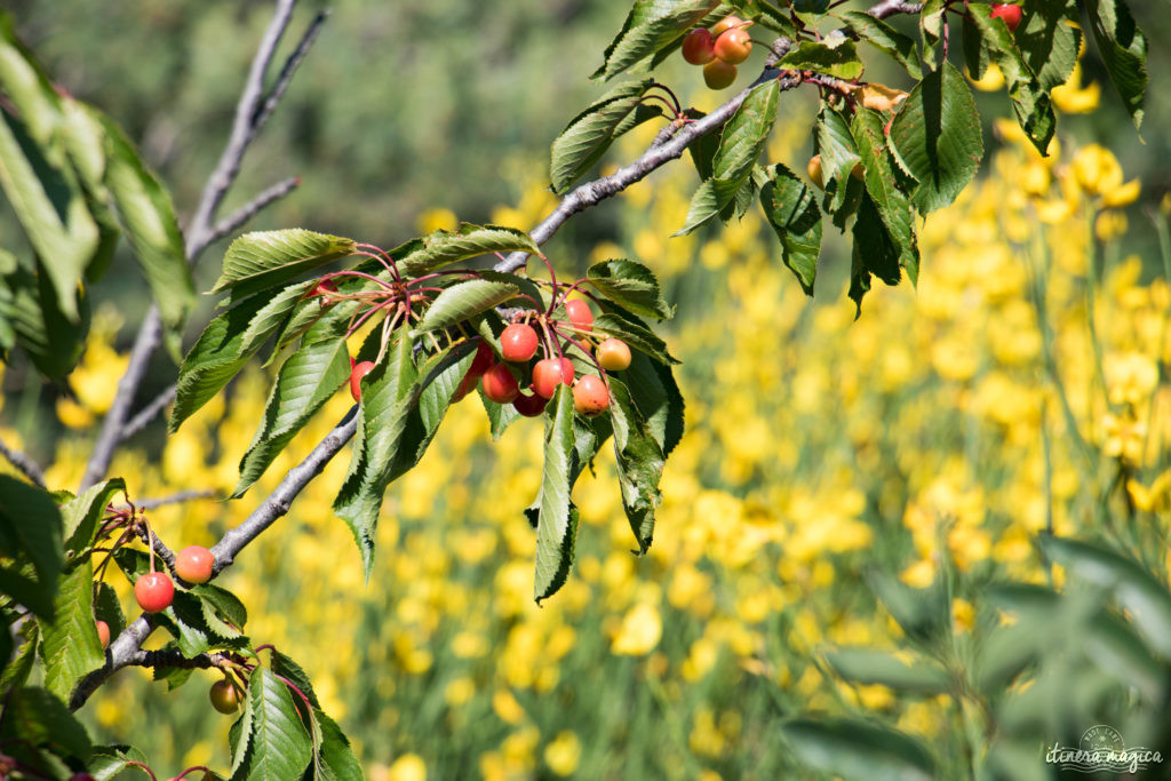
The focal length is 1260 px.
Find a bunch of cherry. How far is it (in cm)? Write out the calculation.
Pixel: (542, 369)
Edges: (350, 385), (629, 352)
Size in the image = sqrt((629 - 350)^2 + (385 - 352)^2) = 281 px
Physical size: about 12.9 cm
Depth = focal length * physical size / size in the image = 1260 * 12.9 / 281 = 57.8 cm
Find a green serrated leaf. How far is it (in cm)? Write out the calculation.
Pixel: (379, 441)
Edges: (367, 575), (404, 327)
Size in the image = sqrt((404 - 367)^2 + (575 - 327)^2) = 251 px
Physical size: about 10.4 cm
Depth = focal length * physical size / size in the image = 1260 * 10.4 / 251 = 52.2 cm
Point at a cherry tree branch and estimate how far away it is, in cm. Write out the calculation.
Pixel: (224, 549)
Edges: (69, 701), (357, 419)
Size in the image = sqrt((357 - 69)^2 + (701 - 419)^2) = 403 px
Physical size: about 18.0 cm
Depth = focal length * physical size / size in the image = 1260 * 18.0 / 403 = 56.3 cm
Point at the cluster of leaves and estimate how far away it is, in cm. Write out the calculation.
Pixel: (431, 365)
Edges: (216, 316), (680, 425)
Size in the image = sqrt((680 - 216)^2 + (425 - 316)^2) = 477 px
Physical size: about 20.9 cm
Depth = focal length * physical size / size in the image = 1260 * 20.9 / 477 = 55.2 cm
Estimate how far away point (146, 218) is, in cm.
41.8
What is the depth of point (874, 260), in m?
0.604
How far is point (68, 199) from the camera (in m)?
0.408
